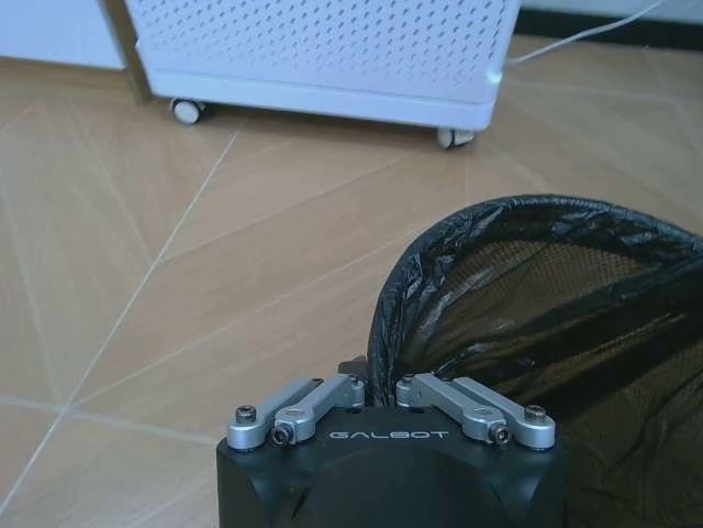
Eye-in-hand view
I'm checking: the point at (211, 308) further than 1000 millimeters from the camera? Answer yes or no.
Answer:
No.
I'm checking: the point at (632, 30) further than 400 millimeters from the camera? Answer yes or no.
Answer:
Yes.
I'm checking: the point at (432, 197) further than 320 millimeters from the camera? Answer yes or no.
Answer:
Yes.
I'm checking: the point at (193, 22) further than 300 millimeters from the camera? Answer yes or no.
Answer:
Yes.
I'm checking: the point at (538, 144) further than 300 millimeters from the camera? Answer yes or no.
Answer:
Yes.
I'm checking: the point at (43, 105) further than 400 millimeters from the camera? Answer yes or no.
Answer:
Yes.
